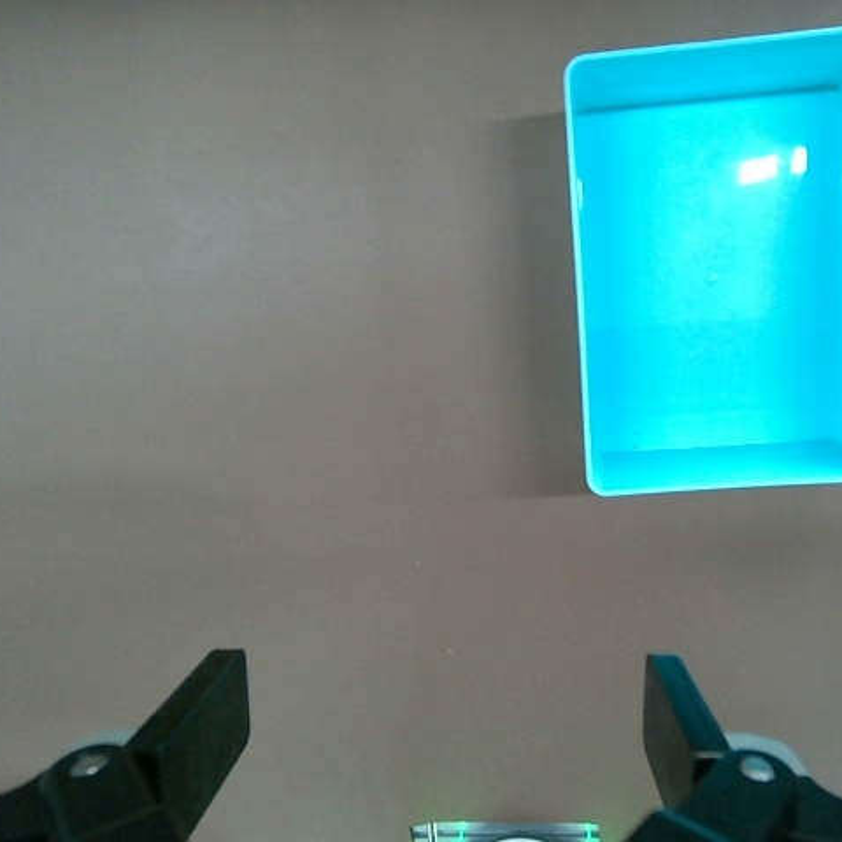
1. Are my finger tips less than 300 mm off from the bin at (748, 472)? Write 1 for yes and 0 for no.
0
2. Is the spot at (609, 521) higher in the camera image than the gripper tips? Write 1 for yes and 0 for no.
1
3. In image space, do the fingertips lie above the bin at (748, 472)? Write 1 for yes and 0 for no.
0
